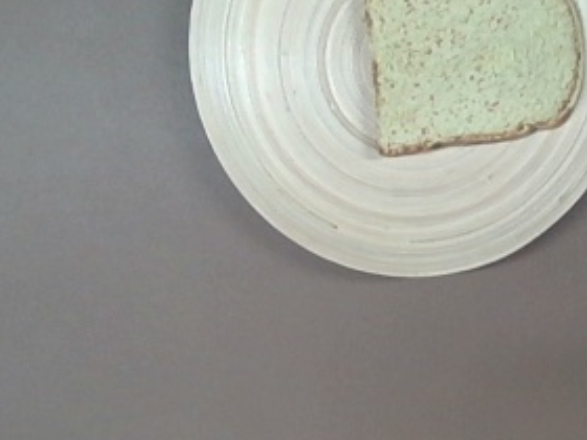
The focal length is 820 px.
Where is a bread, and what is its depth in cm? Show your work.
Pixel: (474, 49)
Edges: (374, 69), (581, 48)
Size in the image = sqrt((581 - 374)**2 + (69 - 48)**2) = 208 px
Physical size ~ 13.9 cm
Depth = focal length * physical size / size in the image = 820 * 13.9 / 208 = 54.8 cm
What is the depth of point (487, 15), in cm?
54.2
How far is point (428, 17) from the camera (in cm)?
54.8
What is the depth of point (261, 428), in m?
0.644
